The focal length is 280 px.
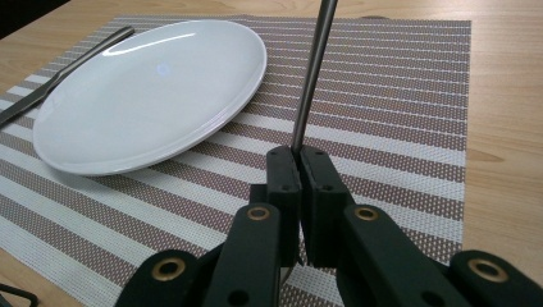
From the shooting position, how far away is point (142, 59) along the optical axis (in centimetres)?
29.0

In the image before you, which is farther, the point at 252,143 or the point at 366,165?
the point at 252,143

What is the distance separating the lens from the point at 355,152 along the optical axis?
170 mm

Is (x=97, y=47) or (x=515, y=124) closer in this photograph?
(x=515, y=124)

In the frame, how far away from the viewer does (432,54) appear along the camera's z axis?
0.216 m

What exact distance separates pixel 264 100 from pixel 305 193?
0.142 metres

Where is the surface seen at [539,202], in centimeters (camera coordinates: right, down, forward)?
(12.8, 2.4, 13.2)

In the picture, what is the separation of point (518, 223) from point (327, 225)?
11.1 centimetres

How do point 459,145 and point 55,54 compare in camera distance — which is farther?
point 55,54

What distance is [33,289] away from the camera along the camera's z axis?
153 mm

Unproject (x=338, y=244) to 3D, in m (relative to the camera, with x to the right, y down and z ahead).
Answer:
(0.019, 0.026, 0.078)

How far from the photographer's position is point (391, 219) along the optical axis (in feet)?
0.225

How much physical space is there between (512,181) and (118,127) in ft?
0.864

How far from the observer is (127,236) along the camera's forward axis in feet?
0.534

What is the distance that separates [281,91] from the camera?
0.728ft

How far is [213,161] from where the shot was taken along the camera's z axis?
0.615 feet

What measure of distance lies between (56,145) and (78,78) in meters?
0.094

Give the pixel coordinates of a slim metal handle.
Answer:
(313, 70)
